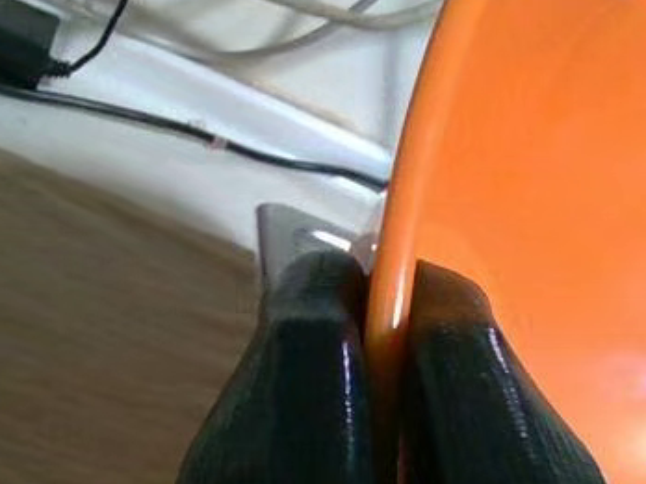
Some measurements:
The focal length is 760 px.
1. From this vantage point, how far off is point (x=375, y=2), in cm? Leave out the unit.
44.9
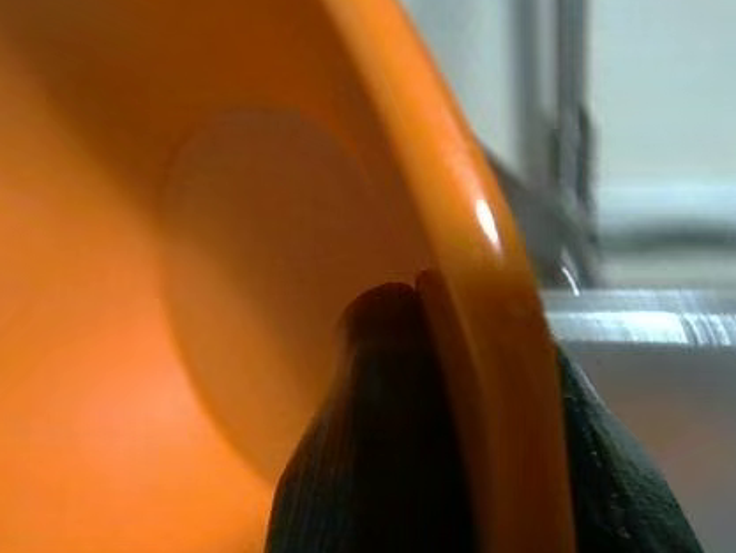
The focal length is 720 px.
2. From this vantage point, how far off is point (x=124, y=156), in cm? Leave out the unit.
15.8
